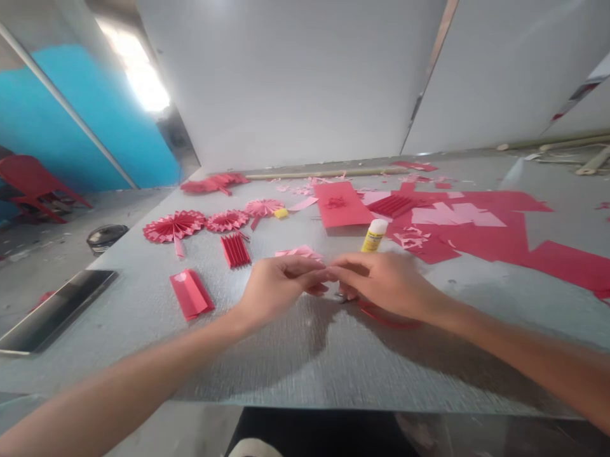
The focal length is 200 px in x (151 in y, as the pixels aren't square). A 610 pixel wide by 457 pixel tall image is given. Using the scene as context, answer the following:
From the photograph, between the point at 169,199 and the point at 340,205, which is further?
the point at 169,199

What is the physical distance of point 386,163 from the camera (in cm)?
80.6

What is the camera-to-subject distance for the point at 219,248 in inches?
15.71

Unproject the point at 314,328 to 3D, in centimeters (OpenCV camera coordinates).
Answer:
(1.1, 17.0, 26.4)

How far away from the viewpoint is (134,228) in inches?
18.54

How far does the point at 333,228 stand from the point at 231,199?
0.332 meters

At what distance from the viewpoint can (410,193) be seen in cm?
59.0

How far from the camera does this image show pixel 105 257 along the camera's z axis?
38.4cm

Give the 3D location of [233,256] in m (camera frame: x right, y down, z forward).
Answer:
(-0.132, 0.069, 0.359)

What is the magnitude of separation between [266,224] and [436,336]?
0.371 meters

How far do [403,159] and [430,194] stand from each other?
359 millimetres

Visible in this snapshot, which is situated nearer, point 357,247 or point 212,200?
point 357,247

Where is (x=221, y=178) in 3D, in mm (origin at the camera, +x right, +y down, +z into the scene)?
(-312, -245, 712)

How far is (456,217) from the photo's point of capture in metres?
0.484

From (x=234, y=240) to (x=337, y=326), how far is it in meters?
0.268

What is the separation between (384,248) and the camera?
1.310 ft

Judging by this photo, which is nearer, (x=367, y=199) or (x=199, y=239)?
(x=199, y=239)

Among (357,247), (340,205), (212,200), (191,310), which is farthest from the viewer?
(212,200)

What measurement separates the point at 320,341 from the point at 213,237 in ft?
1.079

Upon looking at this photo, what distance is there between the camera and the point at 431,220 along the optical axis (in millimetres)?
472

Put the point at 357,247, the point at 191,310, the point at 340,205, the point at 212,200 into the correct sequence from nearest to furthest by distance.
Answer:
1. the point at 191,310
2. the point at 357,247
3. the point at 340,205
4. the point at 212,200

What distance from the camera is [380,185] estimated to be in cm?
64.4

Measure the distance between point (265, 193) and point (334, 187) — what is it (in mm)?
211
